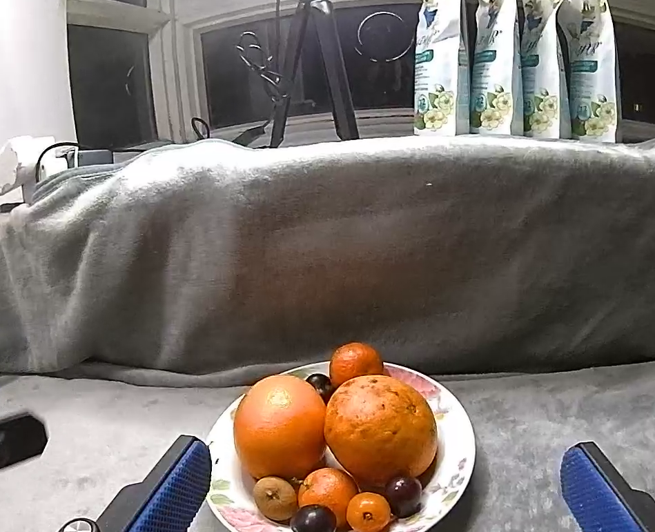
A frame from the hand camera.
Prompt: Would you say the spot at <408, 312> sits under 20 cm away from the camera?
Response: nope

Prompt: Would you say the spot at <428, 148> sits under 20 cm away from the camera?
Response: nope

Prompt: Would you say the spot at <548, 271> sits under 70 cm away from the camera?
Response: yep

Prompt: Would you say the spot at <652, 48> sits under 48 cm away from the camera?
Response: nope

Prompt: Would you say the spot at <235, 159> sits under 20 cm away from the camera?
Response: nope

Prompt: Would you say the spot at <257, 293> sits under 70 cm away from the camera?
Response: yep

